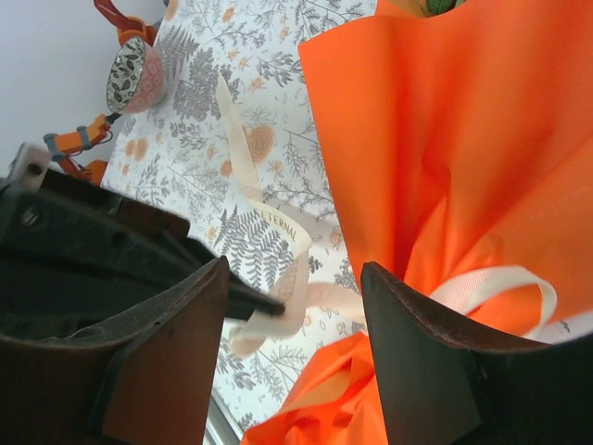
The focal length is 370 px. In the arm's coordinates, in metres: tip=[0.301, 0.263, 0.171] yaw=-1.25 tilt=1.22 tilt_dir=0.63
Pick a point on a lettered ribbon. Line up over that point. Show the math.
Lettered ribbon: pixel (293, 233)
Where the gripper would land: (432, 286)
Gap right in the image ~ -0.124 m
Gap up in the image ~ 0.054 m
Image right, in the arm's axes = (cos(yaw), sin(yaw)) = (cos(-1.25), sin(-1.25)) = (0.315, -0.949)
Image up, in the arm's axes = (-sin(yaw), cos(yaw)) = (0.949, 0.315)
Move = gap right * image right + gap up * image up = -0.124 * (0.315, -0.949) + 0.054 * (0.949, 0.315) = (0.012, 0.135) m
New position = tip + move = (0.301, 0.263) + (0.012, 0.135) = (0.313, 0.398) m
Distance to move = sqrt(0.012**2 + 0.135**2) = 0.136 m
Lined up before the move (within 0.02 m)? 0.136 >= 0.02, so no
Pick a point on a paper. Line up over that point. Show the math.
Paper: pixel (462, 139)
Where the gripper would land: (432, 286)
Gap right in the image ~ 0.046 m
Gap up in the image ~ 0.082 m
Image right, in the arm's axes = (cos(yaw), sin(yaw)) = (cos(-1.25), sin(-1.25)) = (0.315, -0.949)
Image up, in the arm's axes = (-sin(yaw), cos(yaw)) = (0.949, 0.315)
Move = gap right * image right + gap up * image up = 0.046 * (0.315, -0.949) + 0.082 * (0.949, 0.315) = (0.092, -0.018) m
New position = tip + move = (0.301, 0.263) + (0.092, -0.018) = (0.393, 0.245) m
Distance to move = sqrt(0.092**2 + (-0.018)**2) = 0.094 m
Lined up before the move (within 0.02 m)? 0.094 >= 0.02, so no
